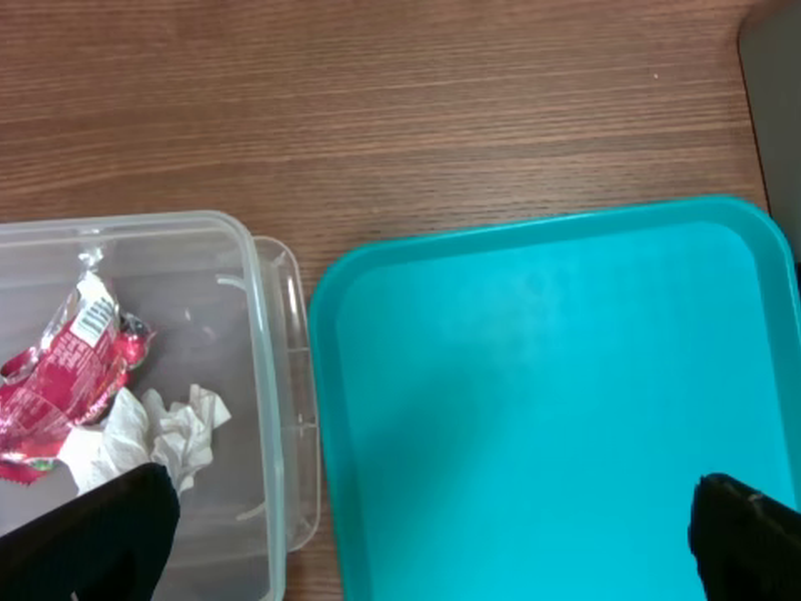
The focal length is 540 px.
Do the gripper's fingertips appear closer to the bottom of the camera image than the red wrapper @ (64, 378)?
yes
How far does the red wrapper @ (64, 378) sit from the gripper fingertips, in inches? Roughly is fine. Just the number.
11
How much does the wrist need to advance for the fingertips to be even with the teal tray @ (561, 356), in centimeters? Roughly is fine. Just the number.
22
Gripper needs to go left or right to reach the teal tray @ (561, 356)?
right
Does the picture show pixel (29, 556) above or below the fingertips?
below
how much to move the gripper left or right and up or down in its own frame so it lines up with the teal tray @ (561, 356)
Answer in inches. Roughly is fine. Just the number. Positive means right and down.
3, 4
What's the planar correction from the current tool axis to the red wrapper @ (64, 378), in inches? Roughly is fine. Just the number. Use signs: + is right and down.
-8, 4
